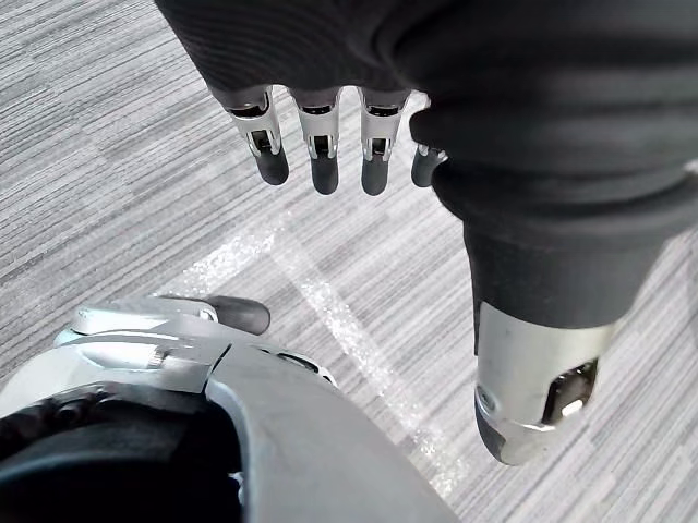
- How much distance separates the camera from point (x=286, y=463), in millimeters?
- approx. 77 millimeters
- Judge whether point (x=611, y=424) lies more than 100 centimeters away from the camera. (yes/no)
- no
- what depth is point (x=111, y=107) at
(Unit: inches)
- approx. 20.8 inches
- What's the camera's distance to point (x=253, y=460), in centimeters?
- approx. 7.6 centimeters
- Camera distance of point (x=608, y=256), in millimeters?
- approx. 57 millimeters
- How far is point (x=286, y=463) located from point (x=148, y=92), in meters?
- approx. 0.667 meters
